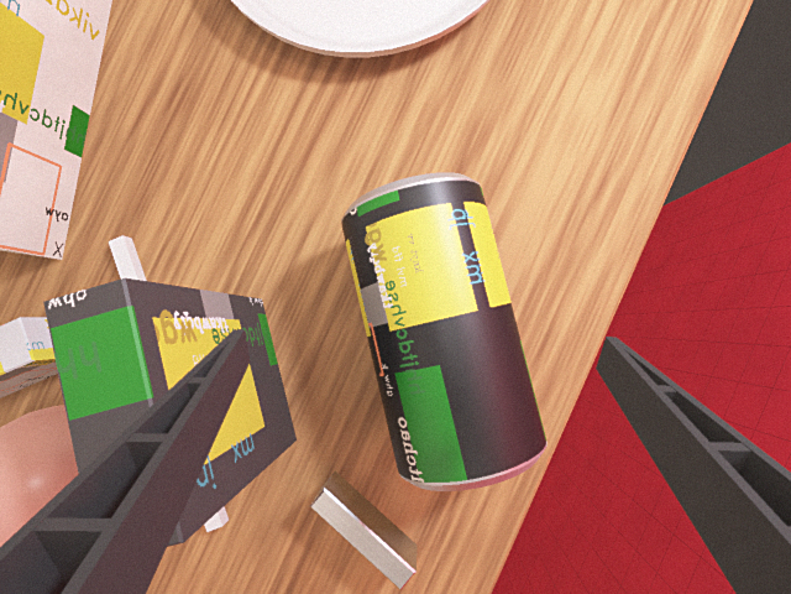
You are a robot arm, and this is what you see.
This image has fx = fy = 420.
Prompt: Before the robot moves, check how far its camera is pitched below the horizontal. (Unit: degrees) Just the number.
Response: 85

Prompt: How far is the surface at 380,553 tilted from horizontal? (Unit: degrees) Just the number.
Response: 0

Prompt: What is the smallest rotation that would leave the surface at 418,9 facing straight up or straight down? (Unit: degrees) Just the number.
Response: 0

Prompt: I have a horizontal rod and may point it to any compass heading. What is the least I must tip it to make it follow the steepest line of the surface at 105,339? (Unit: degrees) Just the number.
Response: 0

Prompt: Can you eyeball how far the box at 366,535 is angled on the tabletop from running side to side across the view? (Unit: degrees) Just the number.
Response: 40

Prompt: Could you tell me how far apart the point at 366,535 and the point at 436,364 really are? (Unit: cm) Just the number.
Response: 9.7

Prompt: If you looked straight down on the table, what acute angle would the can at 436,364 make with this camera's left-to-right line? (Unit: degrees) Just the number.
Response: 77

